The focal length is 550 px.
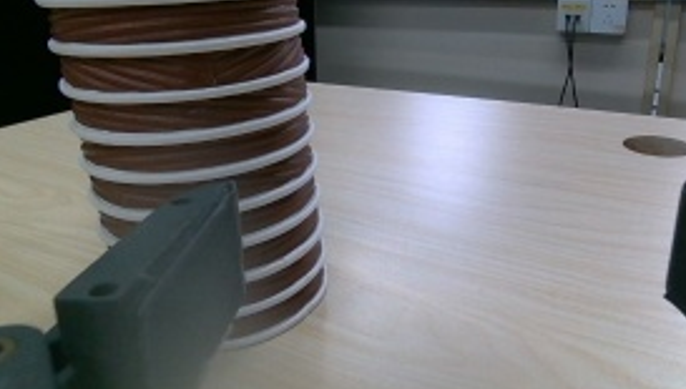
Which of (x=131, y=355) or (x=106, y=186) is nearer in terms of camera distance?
(x=131, y=355)

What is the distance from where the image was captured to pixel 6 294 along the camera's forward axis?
269 millimetres

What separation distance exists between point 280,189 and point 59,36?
0.279ft

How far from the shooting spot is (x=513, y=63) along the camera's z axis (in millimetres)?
1469

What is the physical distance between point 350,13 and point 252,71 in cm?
161.0

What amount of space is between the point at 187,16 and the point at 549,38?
140.7 cm

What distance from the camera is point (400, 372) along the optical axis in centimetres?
19.3

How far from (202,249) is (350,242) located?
0.203m

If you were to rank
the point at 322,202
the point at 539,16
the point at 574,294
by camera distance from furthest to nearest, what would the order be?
the point at 539,16, the point at 322,202, the point at 574,294

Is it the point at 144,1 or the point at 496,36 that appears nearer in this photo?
the point at 144,1

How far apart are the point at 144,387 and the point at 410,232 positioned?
23.0 centimetres

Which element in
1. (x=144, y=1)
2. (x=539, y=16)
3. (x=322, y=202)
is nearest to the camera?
(x=144, y=1)

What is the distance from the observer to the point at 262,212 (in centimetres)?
20.2

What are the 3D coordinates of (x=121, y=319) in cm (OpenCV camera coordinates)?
(-2.5, 1.5, 6.8)

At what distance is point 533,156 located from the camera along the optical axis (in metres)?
0.381

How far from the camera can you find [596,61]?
4.405ft

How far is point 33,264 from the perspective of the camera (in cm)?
29.4

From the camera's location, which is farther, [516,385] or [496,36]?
[496,36]

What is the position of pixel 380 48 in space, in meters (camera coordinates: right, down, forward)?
(0.122, -0.455, 1.688)

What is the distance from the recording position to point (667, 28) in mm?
1216

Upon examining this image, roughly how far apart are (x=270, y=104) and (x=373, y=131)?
0.914ft

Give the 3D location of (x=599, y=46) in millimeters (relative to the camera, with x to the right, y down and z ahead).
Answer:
(661, -383, 1326)

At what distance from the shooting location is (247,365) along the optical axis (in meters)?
0.205
